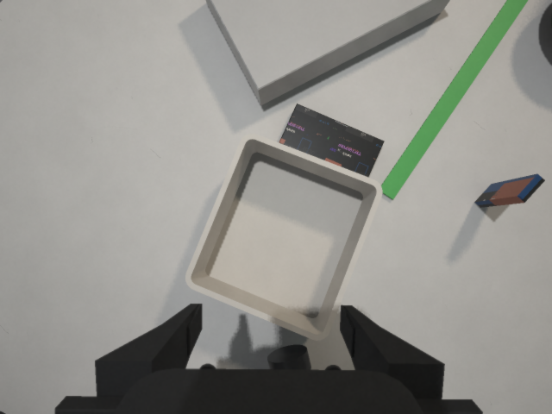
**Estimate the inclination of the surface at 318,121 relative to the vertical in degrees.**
90

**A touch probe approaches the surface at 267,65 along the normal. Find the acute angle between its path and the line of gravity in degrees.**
0

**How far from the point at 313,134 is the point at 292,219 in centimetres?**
7

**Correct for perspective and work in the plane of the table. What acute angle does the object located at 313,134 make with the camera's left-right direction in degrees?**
24

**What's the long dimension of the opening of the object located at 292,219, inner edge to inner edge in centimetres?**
11

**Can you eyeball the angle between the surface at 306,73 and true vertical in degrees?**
0

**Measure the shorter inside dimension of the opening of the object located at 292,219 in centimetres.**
10

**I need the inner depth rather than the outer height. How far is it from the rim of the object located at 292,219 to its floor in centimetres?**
4

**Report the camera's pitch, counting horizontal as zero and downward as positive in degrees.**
86

